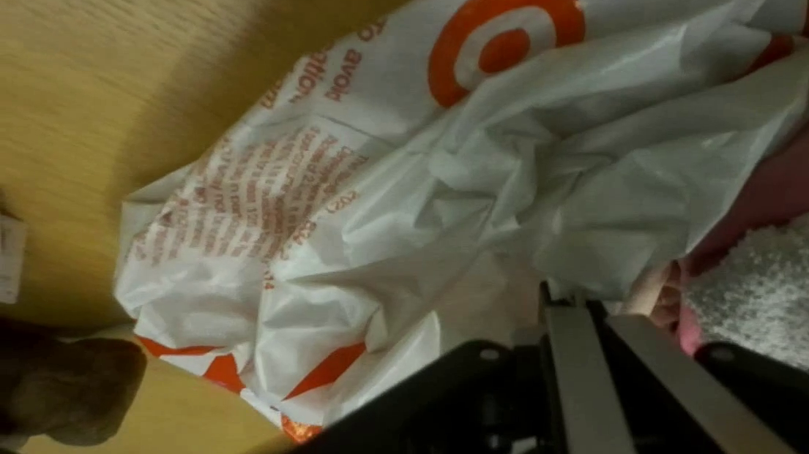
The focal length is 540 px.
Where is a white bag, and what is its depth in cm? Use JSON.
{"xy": [434, 177], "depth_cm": 16.7}
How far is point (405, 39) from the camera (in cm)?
15.0
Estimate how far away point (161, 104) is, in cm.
17.4
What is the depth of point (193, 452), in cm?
43.0
